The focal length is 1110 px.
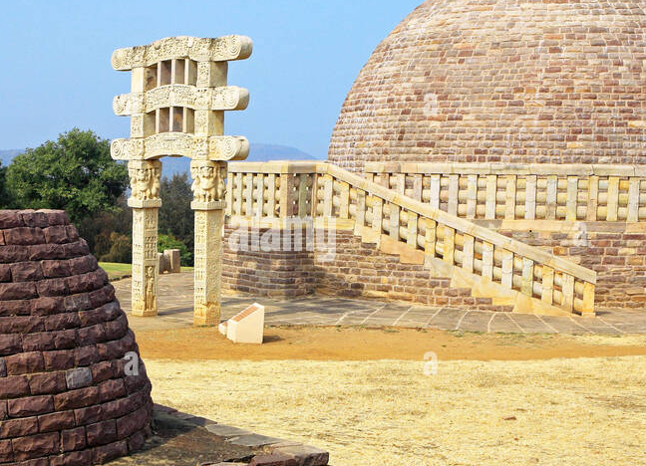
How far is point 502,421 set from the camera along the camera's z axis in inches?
429

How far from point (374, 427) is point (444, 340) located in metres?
5.18

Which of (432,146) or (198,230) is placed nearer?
(198,230)

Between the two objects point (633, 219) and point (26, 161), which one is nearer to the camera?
point (633, 219)

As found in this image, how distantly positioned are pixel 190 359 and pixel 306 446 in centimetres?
805

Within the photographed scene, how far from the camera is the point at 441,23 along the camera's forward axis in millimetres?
22400

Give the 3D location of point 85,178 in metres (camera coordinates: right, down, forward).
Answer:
(-9.74, -2.23, 45.22)

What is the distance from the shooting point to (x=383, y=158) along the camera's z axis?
2186 cm

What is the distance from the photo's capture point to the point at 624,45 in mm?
20844

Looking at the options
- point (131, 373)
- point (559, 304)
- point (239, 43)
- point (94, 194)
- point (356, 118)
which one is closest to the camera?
point (131, 373)

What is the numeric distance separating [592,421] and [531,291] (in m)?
7.31

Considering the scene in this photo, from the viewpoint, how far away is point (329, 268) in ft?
65.4

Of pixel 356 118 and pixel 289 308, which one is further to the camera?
pixel 356 118

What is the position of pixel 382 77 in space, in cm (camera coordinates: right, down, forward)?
(120, -316, 2274)

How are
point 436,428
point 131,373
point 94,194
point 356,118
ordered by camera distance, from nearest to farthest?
point 131,373
point 436,428
point 356,118
point 94,194

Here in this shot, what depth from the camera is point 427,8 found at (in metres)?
23.4

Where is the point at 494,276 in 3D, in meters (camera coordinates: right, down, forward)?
(2.82, 0.72, 18.32)

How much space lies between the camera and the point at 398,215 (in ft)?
62.9

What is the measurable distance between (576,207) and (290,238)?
5.03 m

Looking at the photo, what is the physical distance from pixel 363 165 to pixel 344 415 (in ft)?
34.2

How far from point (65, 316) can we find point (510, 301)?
13.3 metres

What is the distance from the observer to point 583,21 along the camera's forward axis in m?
21.1

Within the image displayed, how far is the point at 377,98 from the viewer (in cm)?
2254
